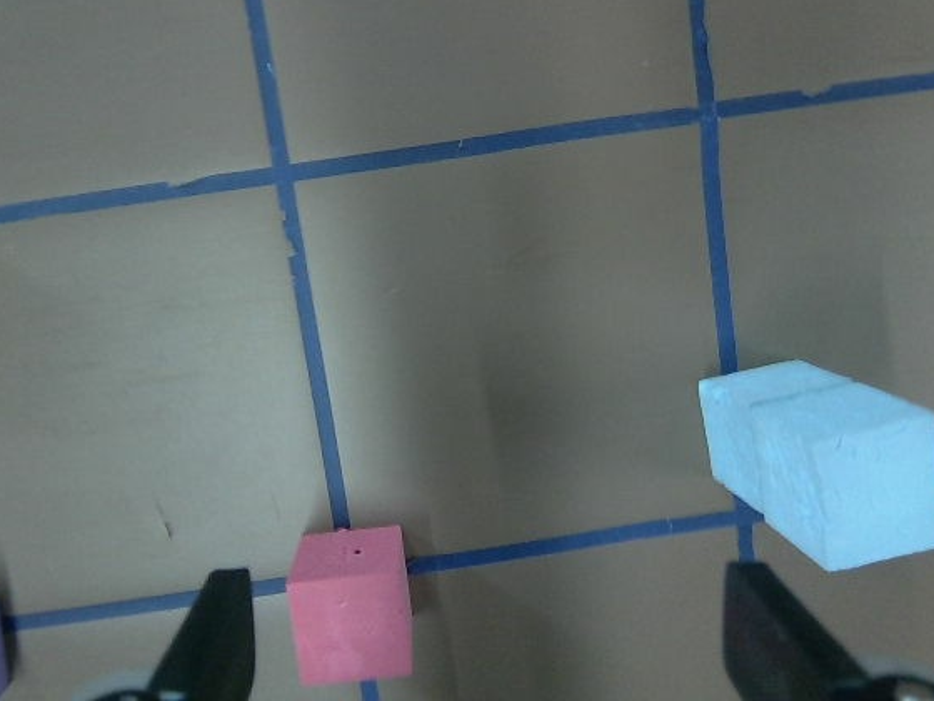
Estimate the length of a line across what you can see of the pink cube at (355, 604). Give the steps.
Real span ≈ 6.5 cm
Endpoints: (291, 612), (409, 599)
Span in the image = √((409 − 291)² + (612 − 599)²) = 119 px
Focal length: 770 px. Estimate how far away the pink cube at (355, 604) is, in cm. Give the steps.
Distance = focal length × real span / span in the image = 770 × 6.5 / 119 = 42.1 cm
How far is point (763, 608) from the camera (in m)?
0.129
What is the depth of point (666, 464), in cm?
47.8
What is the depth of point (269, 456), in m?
0.472
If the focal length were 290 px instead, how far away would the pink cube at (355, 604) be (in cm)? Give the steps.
Distance = focal length × real span / span in the image = 290 × 6.5 / 119 = 15.8 cm
